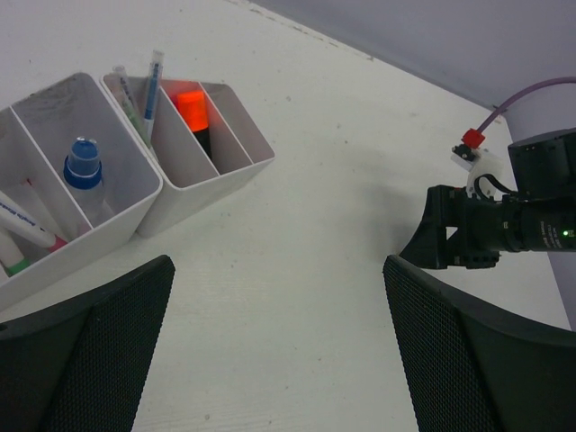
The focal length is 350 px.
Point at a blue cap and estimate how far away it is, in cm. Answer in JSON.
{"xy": [83, 166], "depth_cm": 21.7}
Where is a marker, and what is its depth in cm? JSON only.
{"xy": [155, 76], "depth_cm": 26.4}
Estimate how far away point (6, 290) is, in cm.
21.6
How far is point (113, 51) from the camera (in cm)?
38.7
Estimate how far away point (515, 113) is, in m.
0.891
